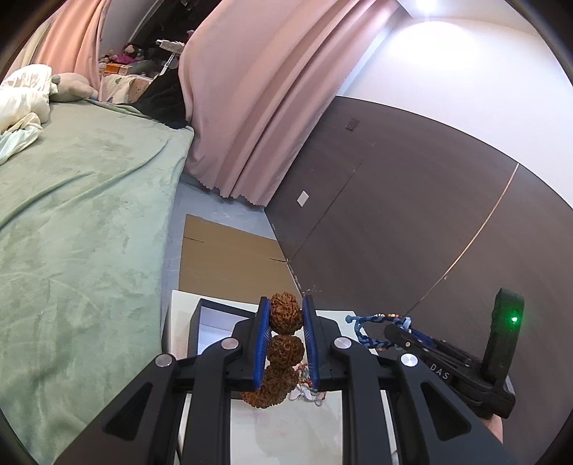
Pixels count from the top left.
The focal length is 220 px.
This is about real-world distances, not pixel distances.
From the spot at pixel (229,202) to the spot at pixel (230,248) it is 0.60 metres.
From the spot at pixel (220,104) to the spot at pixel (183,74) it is 0.37 metres.
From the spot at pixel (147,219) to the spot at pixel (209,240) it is 0.82 metres.
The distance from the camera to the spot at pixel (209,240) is 1.22 metres.
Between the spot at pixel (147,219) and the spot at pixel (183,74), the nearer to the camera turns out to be the spot at pixel (147,219).
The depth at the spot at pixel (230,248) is 1.27 metres.
